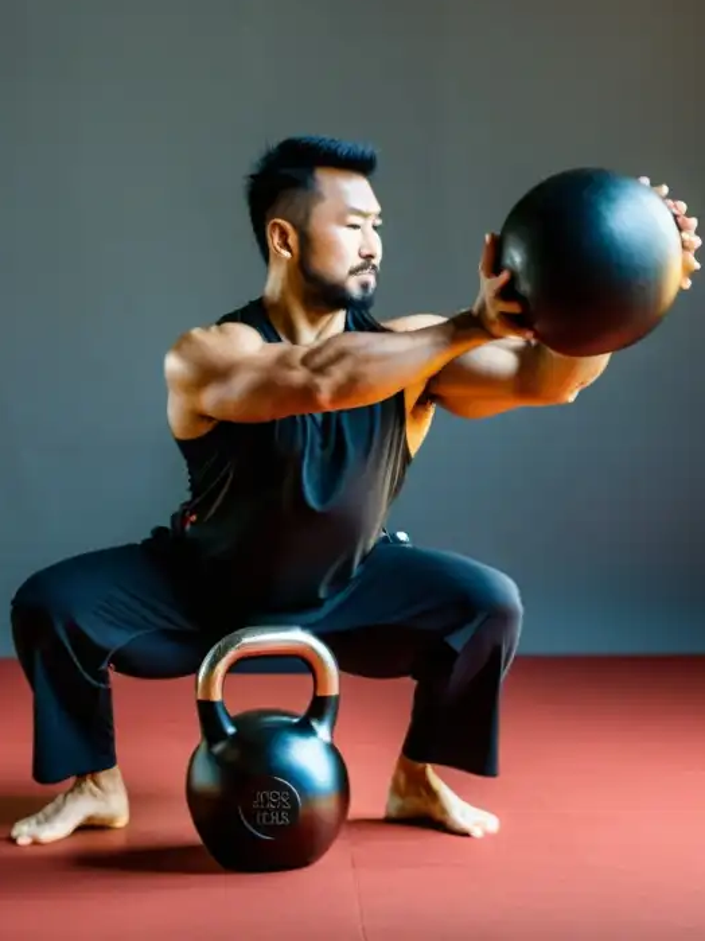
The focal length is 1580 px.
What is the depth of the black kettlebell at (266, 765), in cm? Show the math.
Endpoints: (266, 628), (266, 872)
Real span ~ 38.3 cm
Apparent span = 872 - 628 = 244 px
Distance from the camera = focal length * real span / apparent span = 1580 * 38.3 / 244 = 248.0 cm
